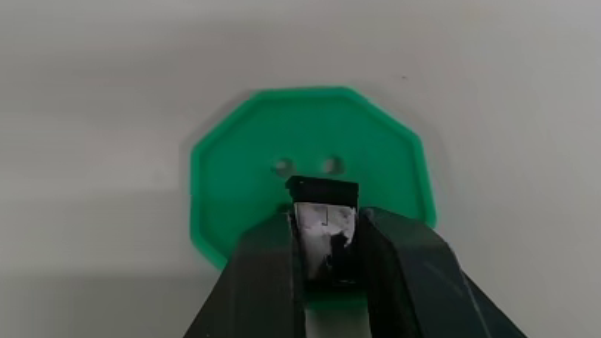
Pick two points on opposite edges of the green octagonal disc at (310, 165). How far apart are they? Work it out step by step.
Physical size ≈ 5.0 cm
Edge pixels: (190, 191), (421, 143)
Size in pixels = √((421 - 190)² + (191 - 143)²) = 236 px
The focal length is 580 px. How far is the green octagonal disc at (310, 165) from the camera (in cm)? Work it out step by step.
Distance = focal length × physical size / size in pixels = 580 × 5.0 / 236 = 12.3 cm
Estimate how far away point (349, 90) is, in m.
0.131
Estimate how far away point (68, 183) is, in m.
0.125
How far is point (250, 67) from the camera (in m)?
0.138
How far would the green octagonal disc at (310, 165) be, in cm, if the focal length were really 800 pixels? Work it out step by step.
Distance = focal length × physical size / size in pixels = 800 × 5.0 / 236 = 16.9 cm
